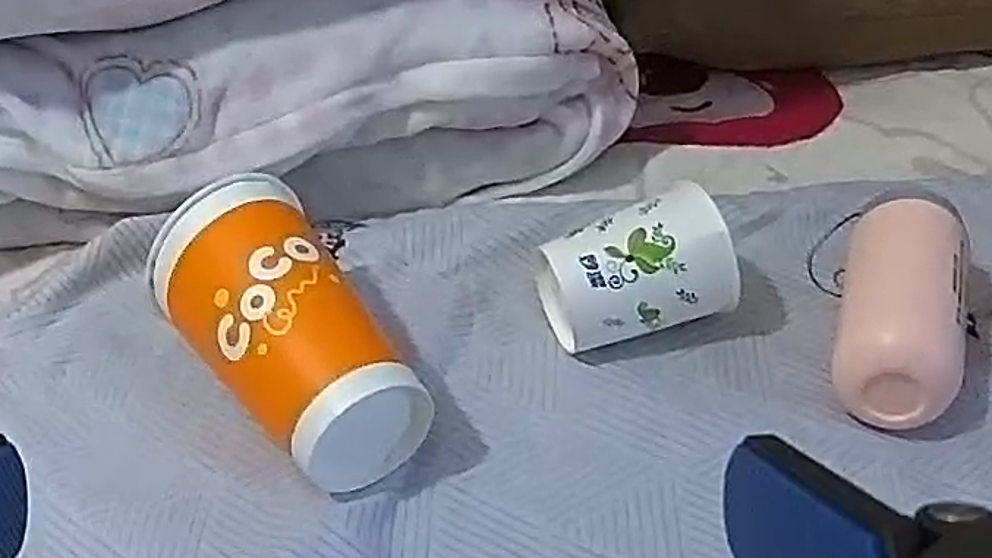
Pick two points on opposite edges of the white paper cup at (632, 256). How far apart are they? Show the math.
Real span ≈ 5.7 cm
Endpoints: (618, 210), (655, 332)
Span in the image = sqrt((655 - 618)^2 + (332 - 210)^2) = 127 px
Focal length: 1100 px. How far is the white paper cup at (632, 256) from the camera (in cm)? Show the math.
Depth = focal length * real span / span in the image = 1100 * 5.7 / 127 = 49.4 cm
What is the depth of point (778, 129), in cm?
66.6
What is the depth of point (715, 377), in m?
0.48
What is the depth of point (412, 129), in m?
0.59
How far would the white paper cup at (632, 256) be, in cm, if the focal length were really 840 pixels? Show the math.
Depth = focal length * real span / span in the image = 840 * 5.7 / 127 = 37.7 cm
